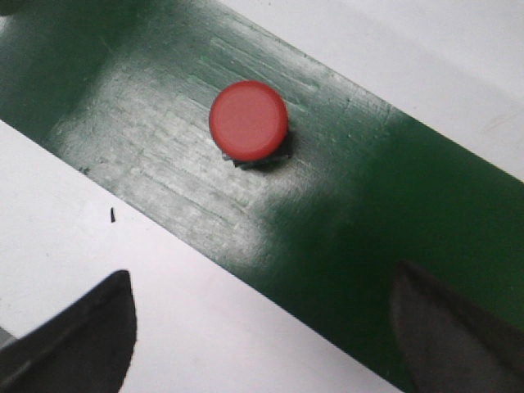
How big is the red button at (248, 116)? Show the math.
True span ~ 3.7 cm
Opposite edges: (248, 81), (248, 160)
Span in the image = 160 - 81 = 79 px
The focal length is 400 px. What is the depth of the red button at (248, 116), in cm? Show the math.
Depth = focal length * true span / span in the image = 400 * 3.7 / 79 = 18.7 cm
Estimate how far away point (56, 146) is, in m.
0.28
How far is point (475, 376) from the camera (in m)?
0.07
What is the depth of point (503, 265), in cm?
24.9
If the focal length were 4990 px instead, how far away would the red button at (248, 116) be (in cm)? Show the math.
Depth = focal length * true span / span in the image = 4990 * 3.7 / 79 = 233.7 cm
